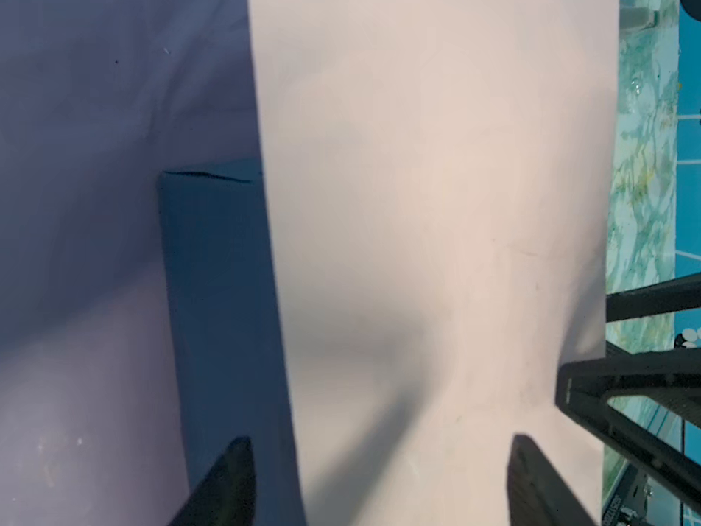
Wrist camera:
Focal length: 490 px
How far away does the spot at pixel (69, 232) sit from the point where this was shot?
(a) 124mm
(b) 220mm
(a)

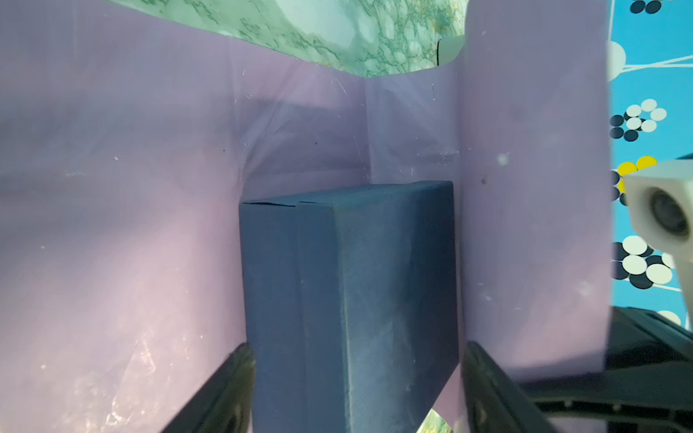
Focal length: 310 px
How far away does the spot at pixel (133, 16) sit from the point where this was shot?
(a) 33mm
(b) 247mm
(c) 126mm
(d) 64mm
(c)

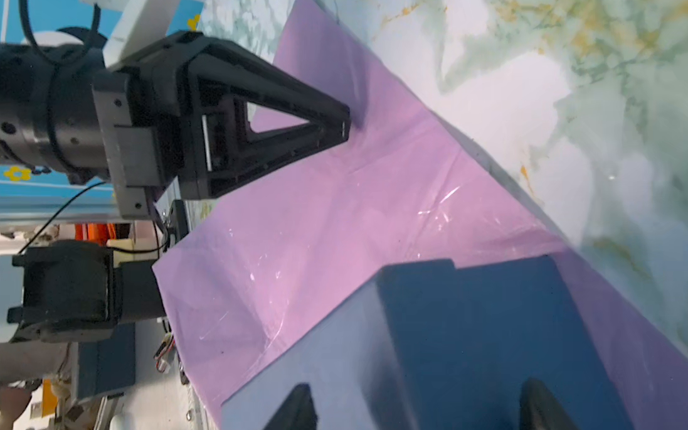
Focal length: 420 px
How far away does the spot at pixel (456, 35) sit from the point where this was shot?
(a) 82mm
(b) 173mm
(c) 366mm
(b)

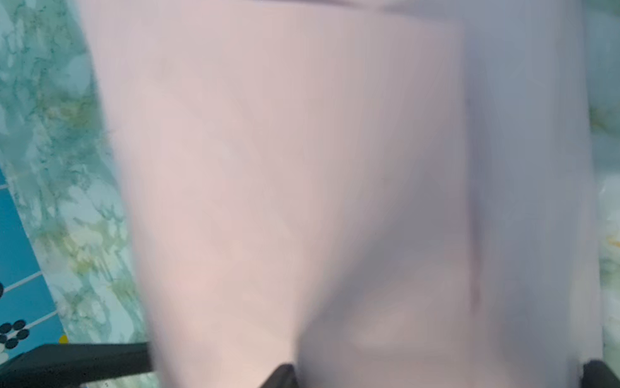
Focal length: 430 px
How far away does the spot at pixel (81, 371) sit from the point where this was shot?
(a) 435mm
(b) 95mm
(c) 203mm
(c)

